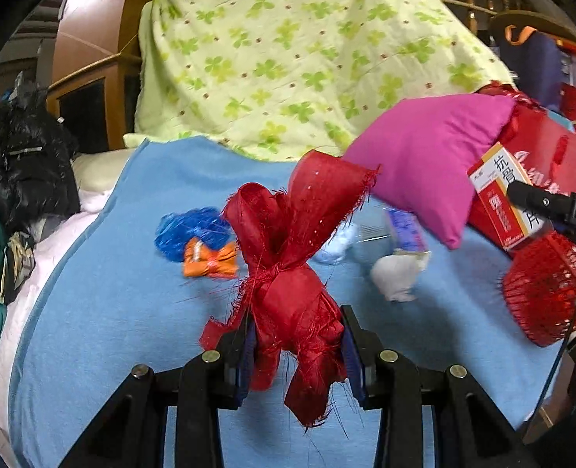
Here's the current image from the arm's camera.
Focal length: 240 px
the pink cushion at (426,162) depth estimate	37.7 cm
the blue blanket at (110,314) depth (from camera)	21.2 cm
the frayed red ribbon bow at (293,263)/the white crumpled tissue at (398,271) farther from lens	the white crumpled tissue
